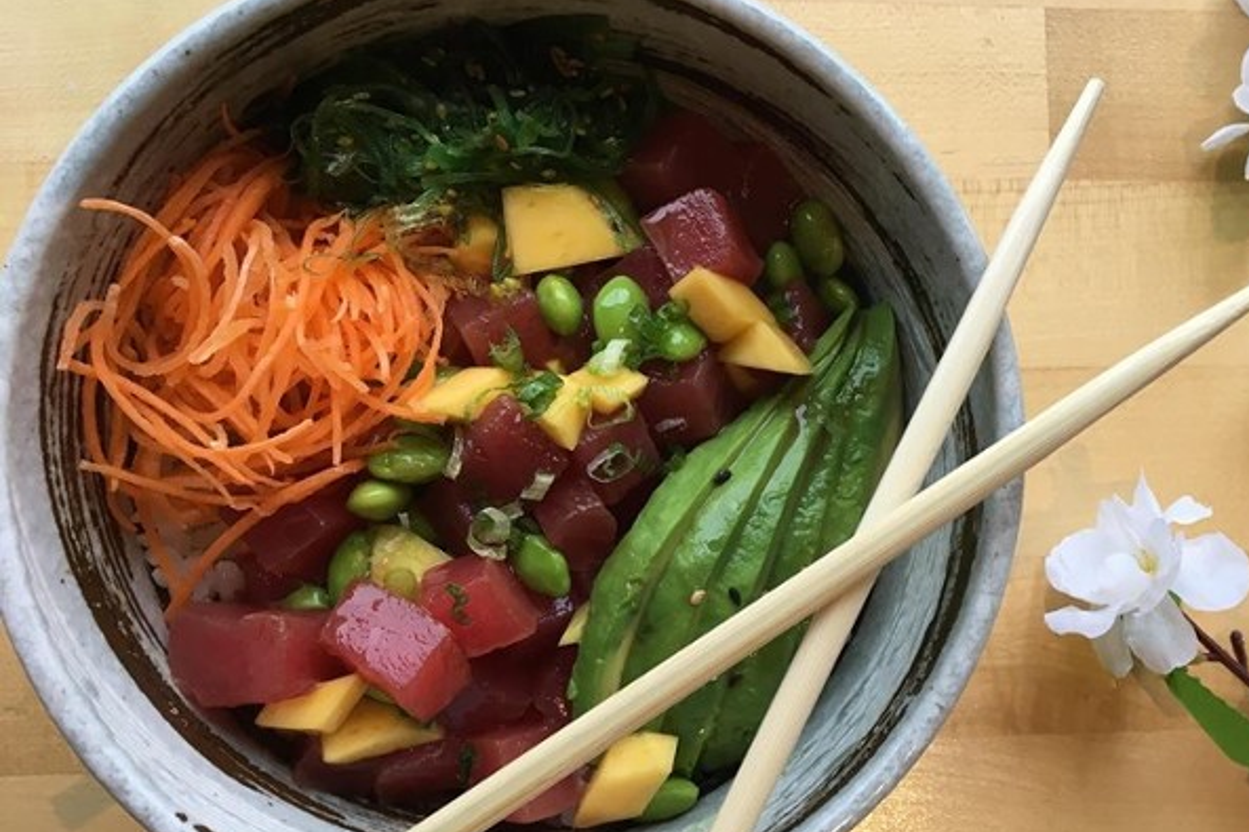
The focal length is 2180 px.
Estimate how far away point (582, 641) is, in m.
0.392
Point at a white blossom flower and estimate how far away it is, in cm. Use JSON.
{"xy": [1144, 580], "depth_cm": 42.4}
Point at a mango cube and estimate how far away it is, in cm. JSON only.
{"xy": [373, 734], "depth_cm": 38.5}
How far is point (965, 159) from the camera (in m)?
0.443
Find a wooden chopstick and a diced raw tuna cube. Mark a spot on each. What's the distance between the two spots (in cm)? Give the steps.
Wooden chopstick: pixel (849, 605), depth ≈ 36.2 cm
Diced raw tuna cube: pixel (247, 654), depth ≈ 37.9 cm
Gap in the image plane ≈ 10.5 cm
Depth gap = 37.9 - 36.2 = 1.7 cm
Total distance = √(gap in the image plane² + depth gap²) = √(10.5² + 1.7²) = 10.6 cm
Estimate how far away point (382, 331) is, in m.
0.387
